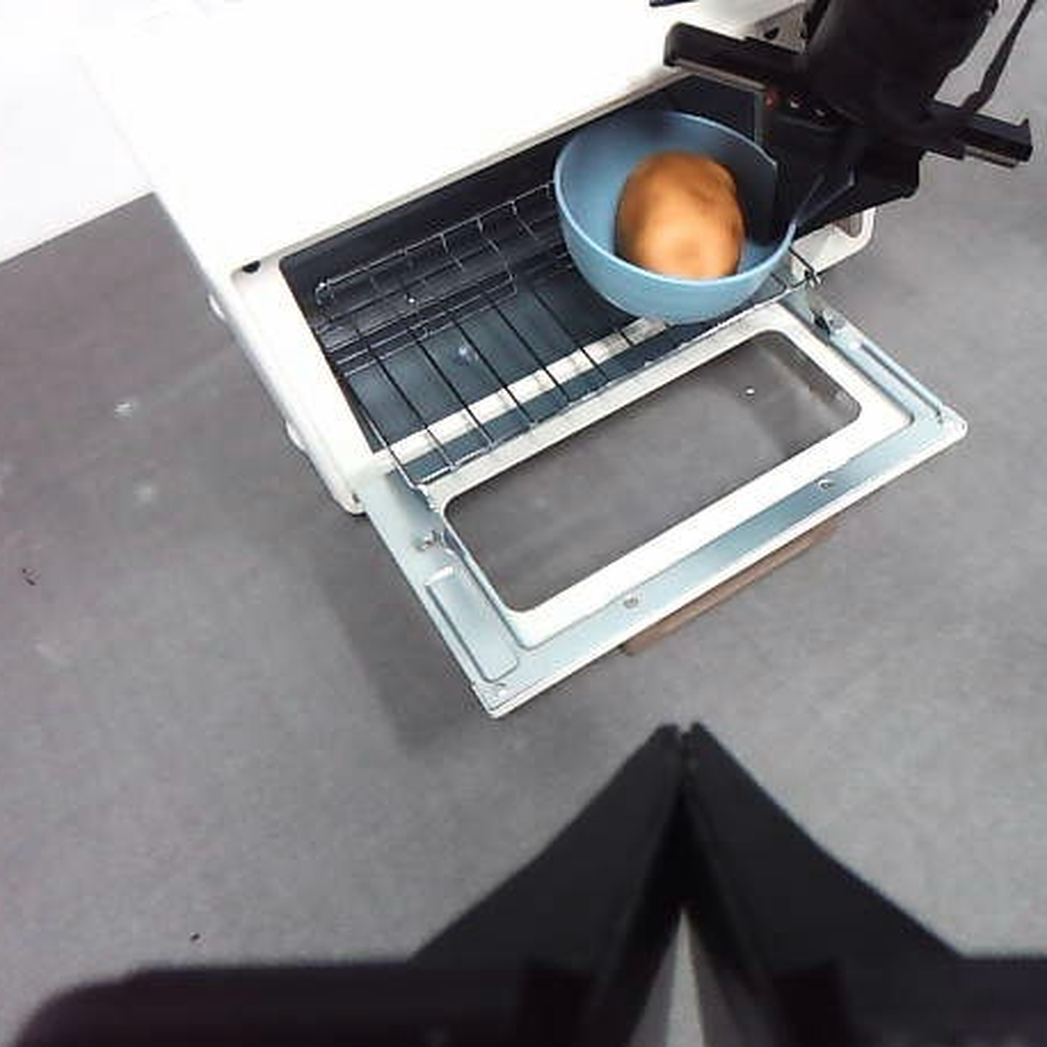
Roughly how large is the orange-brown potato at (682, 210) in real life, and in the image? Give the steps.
Physical size ≈ 6.6 cm
Edge pixels: (672, 276), (692, 154)
Size in pixels = sqrt((692 - 672)^2 + (276 - 154)^2) = 124 px
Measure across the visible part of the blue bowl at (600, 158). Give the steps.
Physical size ≈ 11.7 cm
Edge pixels: (645, 110), (701, 319)
Size in pixels = sqrt((701 - 645)^2 + (319 - 110)^2) = 216 px
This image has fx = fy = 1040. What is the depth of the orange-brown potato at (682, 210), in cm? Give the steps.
Distance = focal length * physical size / size in pixels = 1040 * 6.6 / 124 = 55.4 cm
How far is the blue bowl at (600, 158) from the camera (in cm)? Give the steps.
Distance = focal length * physical size / size in pixels = 1040 * 11.7 / 216 = 56.3 cm
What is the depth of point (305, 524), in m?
0.591
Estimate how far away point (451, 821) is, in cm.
49.5
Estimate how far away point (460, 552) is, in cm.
52.0
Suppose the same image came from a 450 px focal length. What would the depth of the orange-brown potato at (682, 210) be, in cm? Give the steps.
Distance = focal length * physical size / size in pixels = 450 * 6.6 / 124 = 24.0 cm
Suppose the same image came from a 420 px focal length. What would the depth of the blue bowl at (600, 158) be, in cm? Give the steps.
Distance = focal length * physical size / size in pixels = 420 * 11.7 / 216 = 22.8 cm
